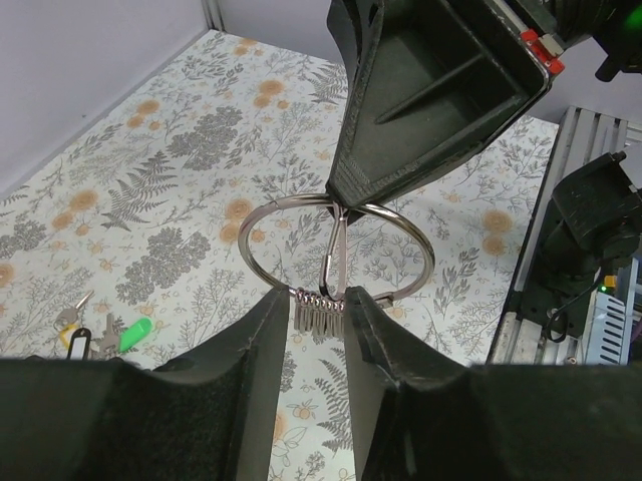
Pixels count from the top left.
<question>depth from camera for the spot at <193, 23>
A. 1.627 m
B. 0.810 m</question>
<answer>B.</answer>
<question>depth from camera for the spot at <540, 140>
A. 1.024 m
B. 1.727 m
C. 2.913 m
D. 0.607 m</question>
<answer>D.</answer>
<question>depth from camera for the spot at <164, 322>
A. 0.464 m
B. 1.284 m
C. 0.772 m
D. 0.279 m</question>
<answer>A.</answer>
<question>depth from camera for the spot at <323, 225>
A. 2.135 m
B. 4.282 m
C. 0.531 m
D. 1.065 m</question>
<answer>C.</answer>
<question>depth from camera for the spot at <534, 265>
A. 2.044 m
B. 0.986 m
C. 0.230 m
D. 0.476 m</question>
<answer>D.</answer>
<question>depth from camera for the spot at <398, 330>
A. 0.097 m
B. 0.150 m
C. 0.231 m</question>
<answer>A.</answer>
